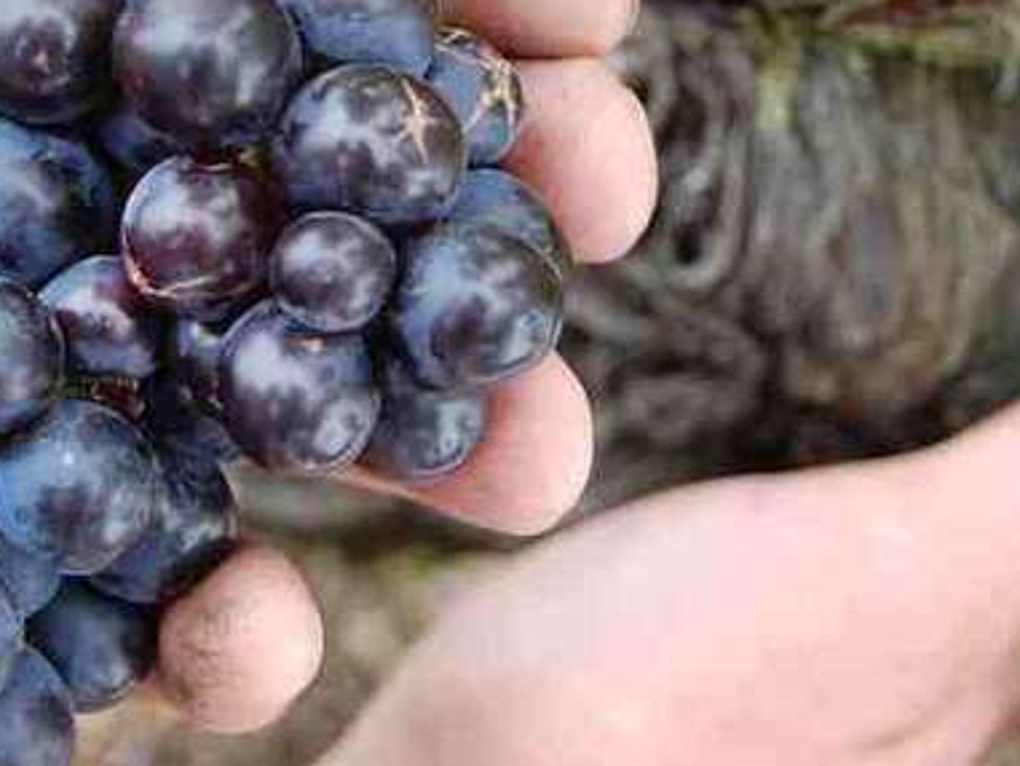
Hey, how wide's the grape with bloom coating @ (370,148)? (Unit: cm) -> 1.6 cm.
